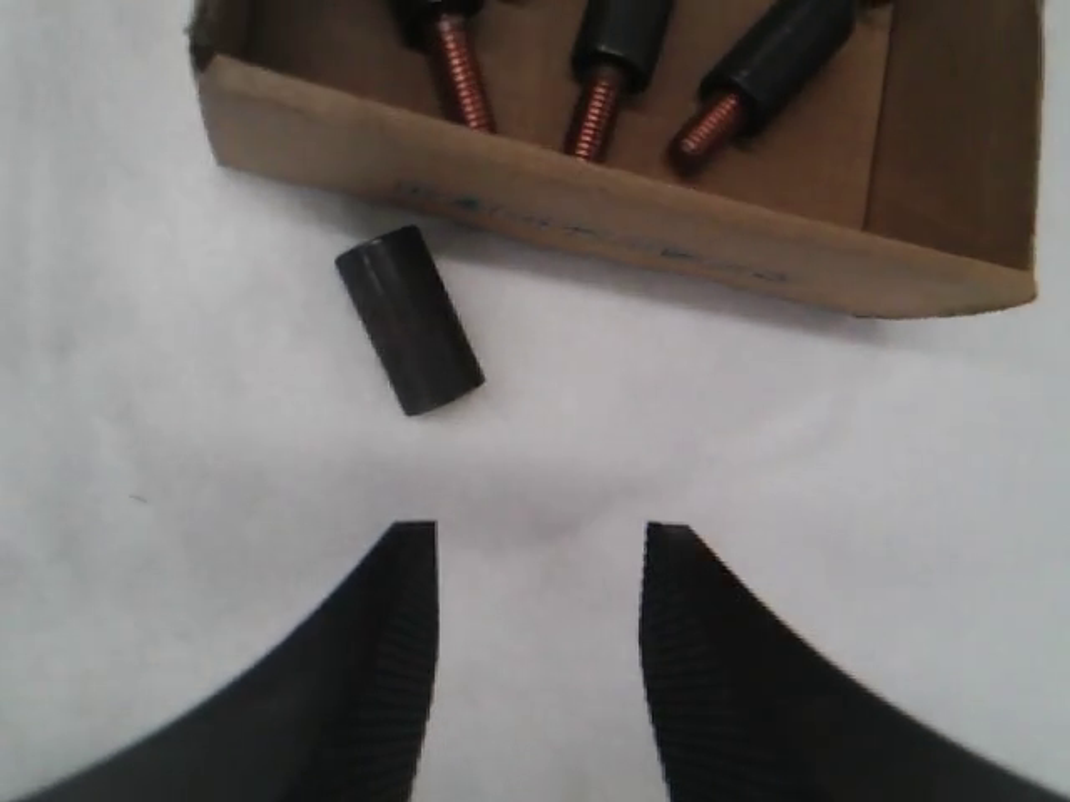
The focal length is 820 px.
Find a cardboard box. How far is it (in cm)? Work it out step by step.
Location: (602, 208)
Edge pixels: (218, 158), (1037, 158)
Apparent size = 1037 - 218 = 819 px
Real size ≈ 15.5 cm
Distance = focal length × real size / apparent size = 820 × 15.5 / 819 = 15.5 cm
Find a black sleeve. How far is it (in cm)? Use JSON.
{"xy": [410, 323], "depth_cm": 16.0}
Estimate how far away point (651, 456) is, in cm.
19.2
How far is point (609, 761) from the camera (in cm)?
18.8
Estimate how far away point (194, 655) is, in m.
0.162
